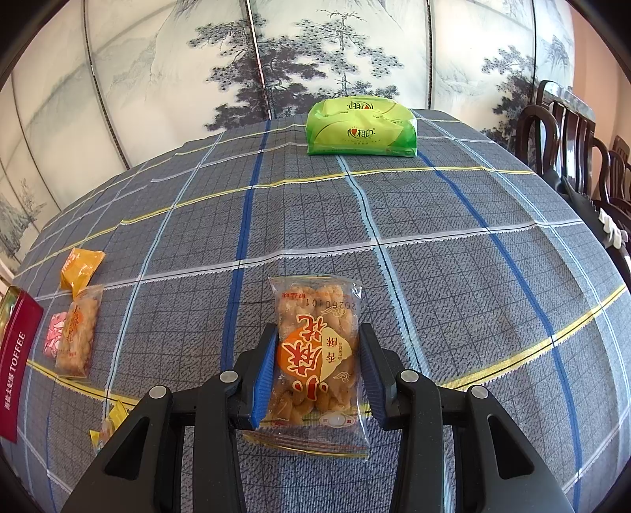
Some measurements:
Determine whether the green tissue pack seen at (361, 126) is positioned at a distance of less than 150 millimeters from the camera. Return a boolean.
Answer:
False
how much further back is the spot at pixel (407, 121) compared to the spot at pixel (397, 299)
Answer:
Around 92 millimeters deeper.
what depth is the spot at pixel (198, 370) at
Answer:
It's 124 millimeters away.
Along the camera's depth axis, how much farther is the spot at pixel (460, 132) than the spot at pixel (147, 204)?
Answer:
57 millimeters farther.
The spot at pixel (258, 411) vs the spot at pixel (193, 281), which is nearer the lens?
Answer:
The spot at pixel (258, 411) sits closer.
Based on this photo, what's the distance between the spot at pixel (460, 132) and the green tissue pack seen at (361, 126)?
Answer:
Close to 242 millimeters.
